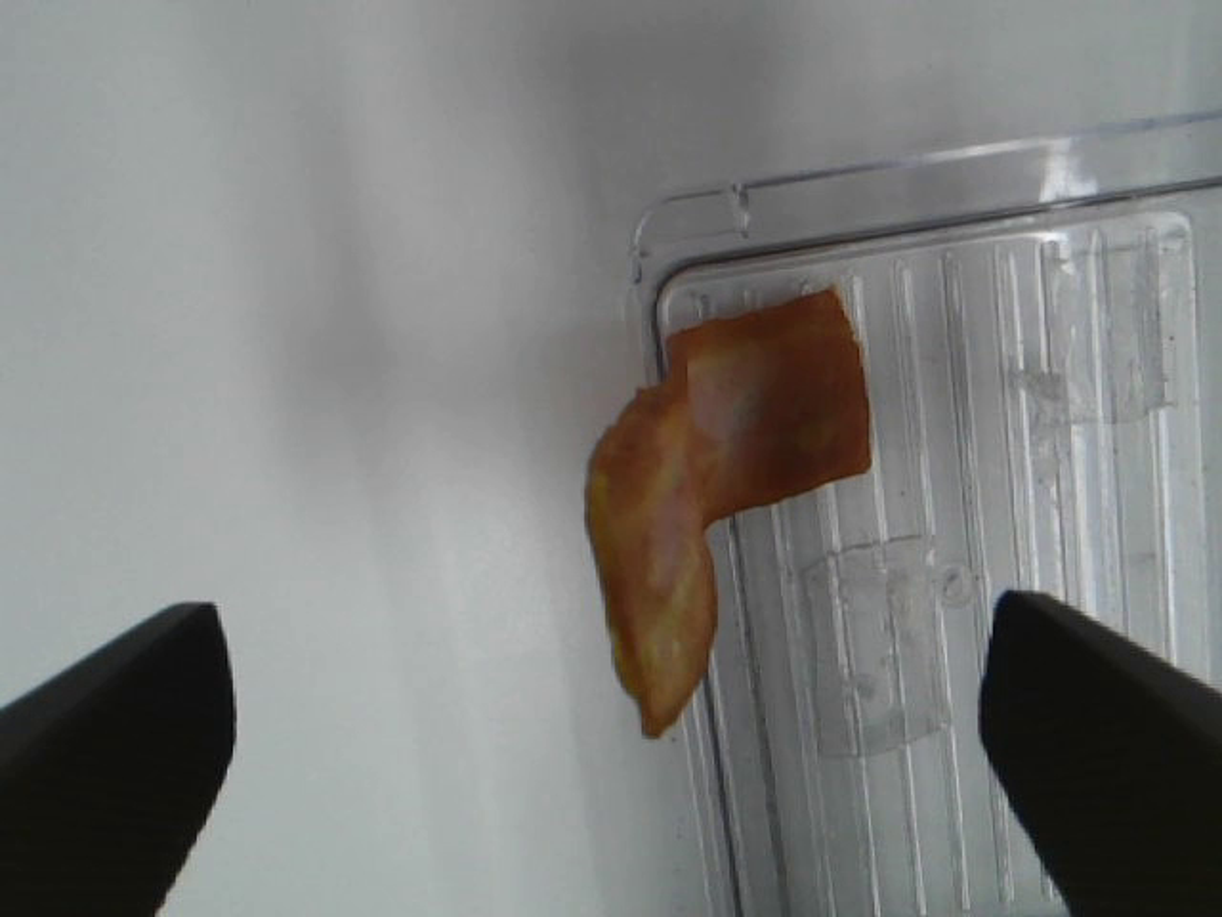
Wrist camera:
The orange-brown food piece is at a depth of 21.2 cm.
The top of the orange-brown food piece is 9.4 cm above the table.
